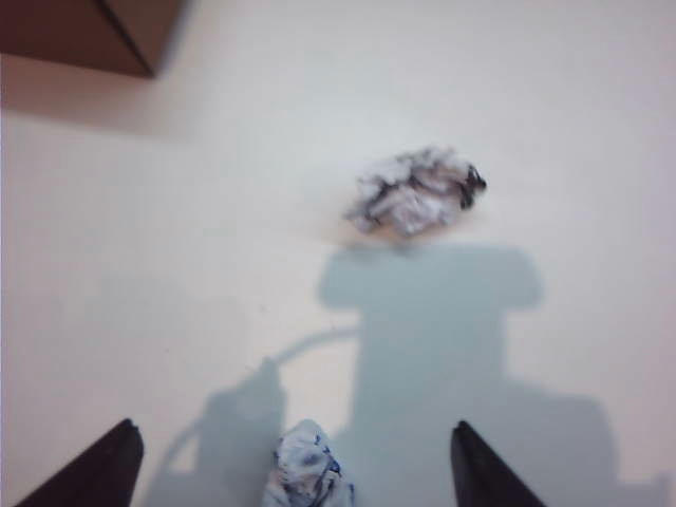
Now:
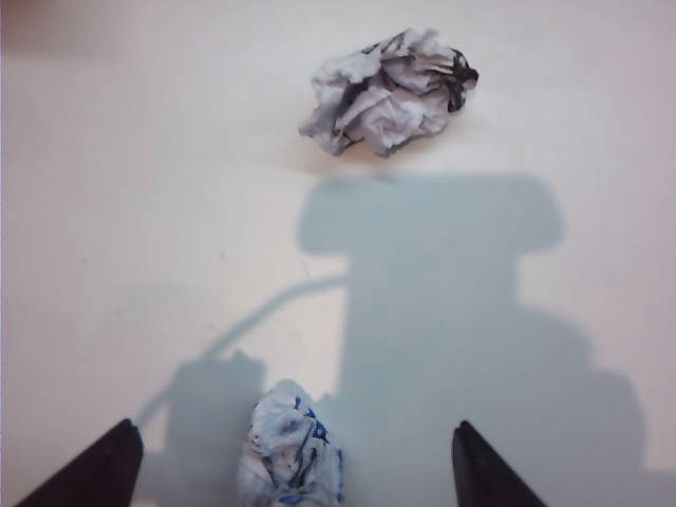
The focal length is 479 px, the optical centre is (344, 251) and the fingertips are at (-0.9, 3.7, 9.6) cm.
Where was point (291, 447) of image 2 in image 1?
[312, 477]
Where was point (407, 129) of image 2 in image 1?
[427, 220]
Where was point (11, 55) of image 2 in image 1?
[106, 131]
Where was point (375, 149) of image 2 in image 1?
[399, 232]
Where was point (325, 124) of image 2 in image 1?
[362, 210]
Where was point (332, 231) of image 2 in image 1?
[353, 292]
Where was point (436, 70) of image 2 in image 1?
[454, 180]
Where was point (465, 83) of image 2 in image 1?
[475, 188]
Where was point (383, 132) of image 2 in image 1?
[408, 221]
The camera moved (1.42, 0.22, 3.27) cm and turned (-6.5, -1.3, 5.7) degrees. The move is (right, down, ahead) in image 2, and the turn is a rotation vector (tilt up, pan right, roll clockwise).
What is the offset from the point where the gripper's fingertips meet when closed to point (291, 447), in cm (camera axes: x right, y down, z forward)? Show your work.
In image 1: (312, 477)
Lens distortion: small
Corrected for the turn = (312, 477) rotated by (6.5, 1.3, -5.7) degrees = (343, 415)
Parallax in x = 343 - 291 = 52 px
Pixels from centre = 343 - 344 = -1 px
Depth = (focal length * move right - pixels from centre * move ahead) / parallax = (479 * 1.42 - (-1) * 3.27) / 52 = (680.18 - (-3.27)) / 52 = 683.45 / 52 = 13.1 cm
Right of the camera = (x - centre x) * depth / focal length = (291 - 344) * 13.1 / 479 = -1.4 cm
Down from the camera = (y - centre y) * depth / focal length = (447 - 251) * 13.1 / 479 = 5.4 cm
From the fingertips = (right, down, depth) - fingertips = (-1.4, 5.4, 13.1) - (-0.9, 3.7, 9.6) = (-0.5, 1.7, 3.5) cm
If I closed now, would that point be between the fingertips? no
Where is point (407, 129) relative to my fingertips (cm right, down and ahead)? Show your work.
In image 1: (427, 220)
Lens distortion: small
Corrected for the turn = (427, 220) rotated by (6.5, 1.3, -5.7) degrees = (433, 156)
Parallax in y = 156 - 129 = 27 px
Pixels from centre = 156 - 251 = -95 px
Depth = (focal length * move down - pixels from centre * move ahead) / parallax = (479 * 0.22 - (-95) * 3.27) / 27 = (105.38 - (-310.65)) / 27 = 416.03 / 27 = 15.4 cm
Right of the camera = (x - centre x) * depth / focal length = (407 - 344) * 15.4 / 479 = 2.0 cm
Down from the camera = (y - centre y) * depth / focal length = (129 - 251) * 15.4 / 479 = -3.9 cm
From the fingertips = (right, down, depth) - fingertips = (2.0, -3.9, 15.4) - (-0.9, 3.7, 9.6) = (2.9, -7.6, 5.8) cm
If I closed now, would that point be between the fingertips? no
